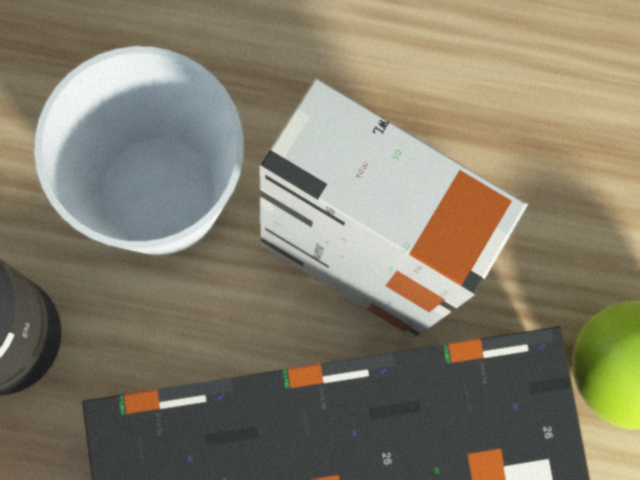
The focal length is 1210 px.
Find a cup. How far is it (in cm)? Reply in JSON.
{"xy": [139, 149], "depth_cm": 60.9}
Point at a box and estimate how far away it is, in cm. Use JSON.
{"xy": [379, 212], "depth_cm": 43.3}
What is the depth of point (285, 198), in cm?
46.3
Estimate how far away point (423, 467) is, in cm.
53.0
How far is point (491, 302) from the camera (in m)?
0.608
